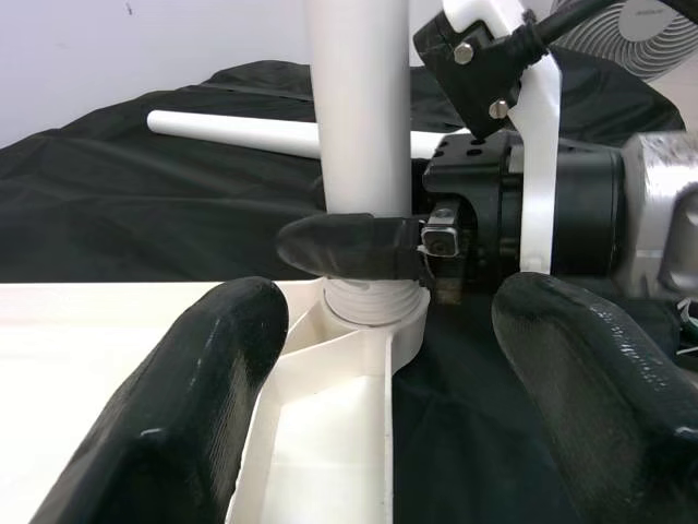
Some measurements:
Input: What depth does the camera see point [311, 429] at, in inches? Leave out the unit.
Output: 8
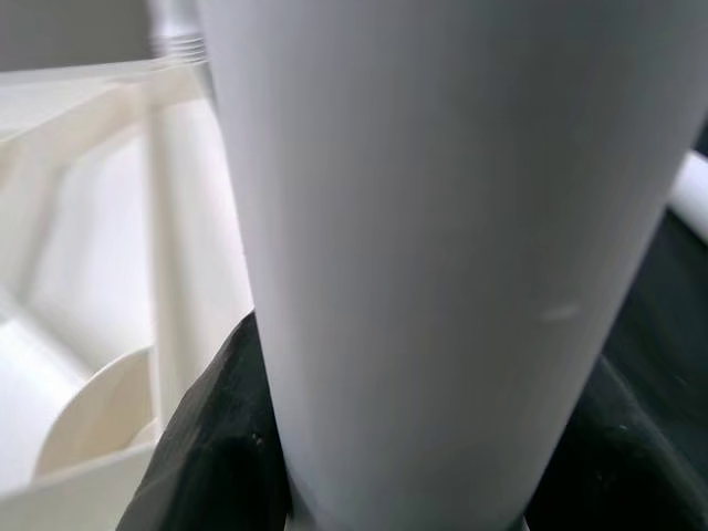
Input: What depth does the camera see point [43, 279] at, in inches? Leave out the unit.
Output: 9
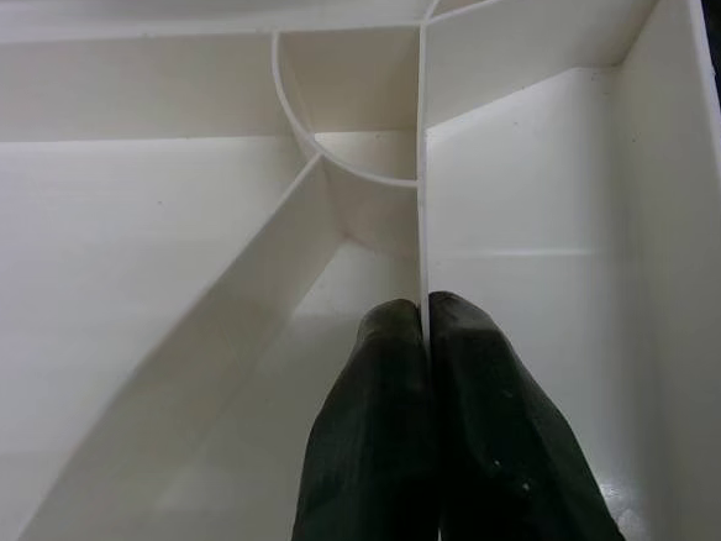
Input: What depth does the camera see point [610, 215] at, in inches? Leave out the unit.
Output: 5
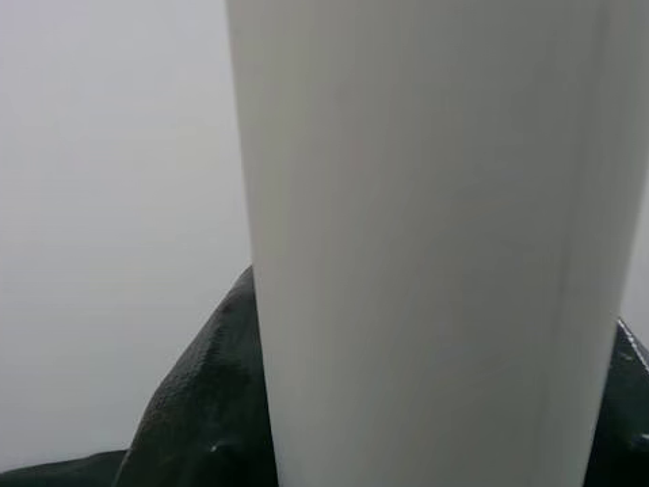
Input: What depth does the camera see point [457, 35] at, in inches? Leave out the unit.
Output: 2
